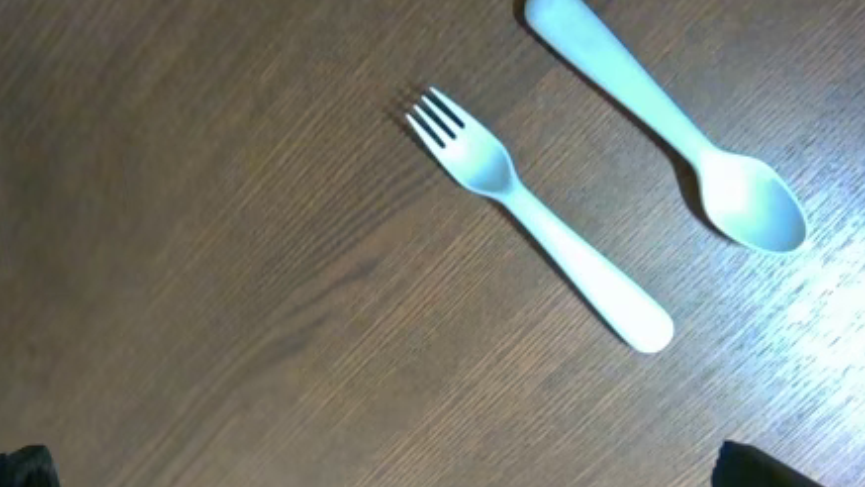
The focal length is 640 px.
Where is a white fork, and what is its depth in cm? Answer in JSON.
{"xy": [462, 143], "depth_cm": 29.1}
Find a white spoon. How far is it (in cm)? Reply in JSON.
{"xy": [753, 206], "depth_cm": 28.3}
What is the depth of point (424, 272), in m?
0.31
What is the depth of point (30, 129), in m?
0.31
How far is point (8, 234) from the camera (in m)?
0.32
